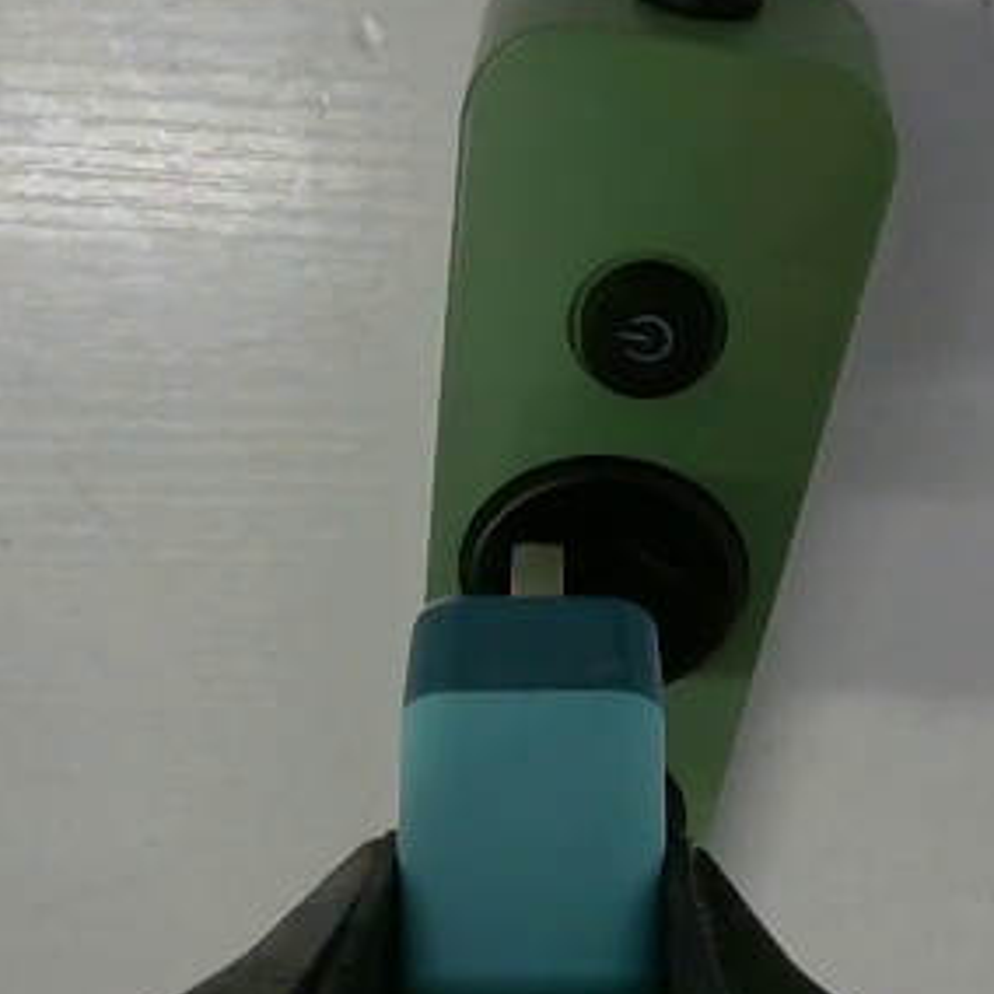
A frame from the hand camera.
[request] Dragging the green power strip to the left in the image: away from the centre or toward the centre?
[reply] toward the centre
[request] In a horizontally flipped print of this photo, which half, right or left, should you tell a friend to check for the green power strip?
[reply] left
